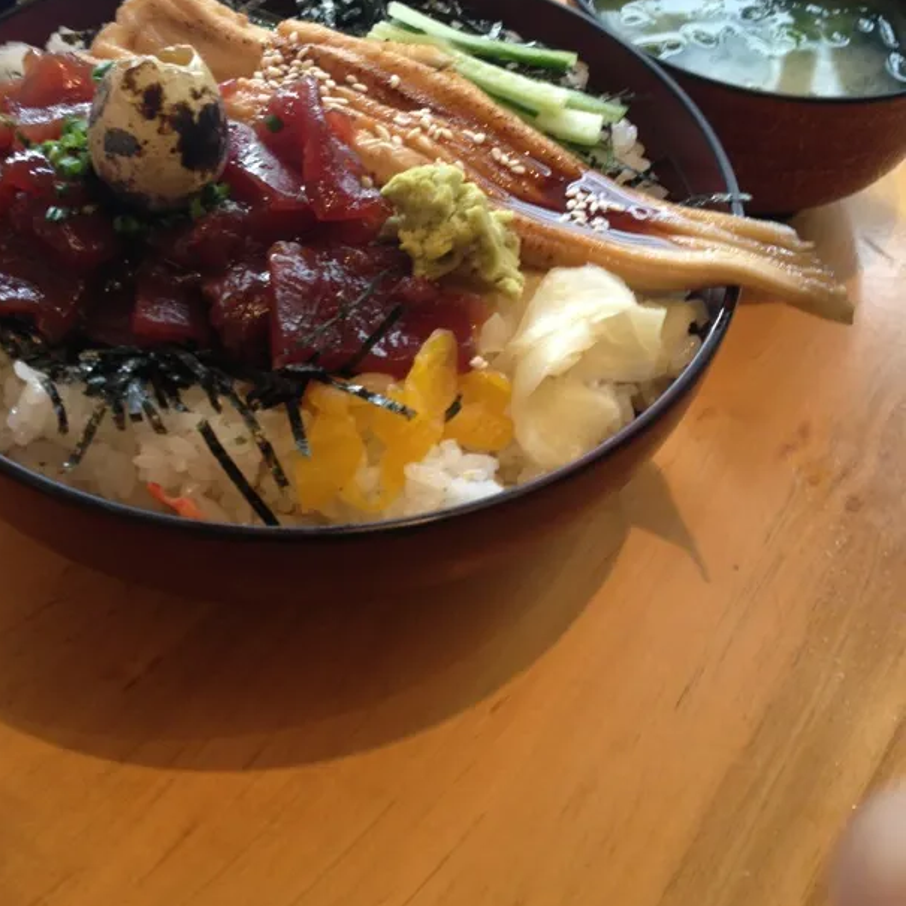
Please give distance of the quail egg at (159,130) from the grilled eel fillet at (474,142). Just about 77 millimetres.
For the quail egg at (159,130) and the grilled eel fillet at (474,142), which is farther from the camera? My answer is the grilled eel fillet.
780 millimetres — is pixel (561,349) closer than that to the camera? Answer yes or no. Yes.
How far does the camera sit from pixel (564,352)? It's roughly 330 millimetres from the lens.
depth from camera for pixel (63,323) Looks like 335 millimetres.
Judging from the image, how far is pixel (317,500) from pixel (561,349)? Somewhere around 53 millimetres.
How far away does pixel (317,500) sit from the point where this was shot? About 320 millimetres.
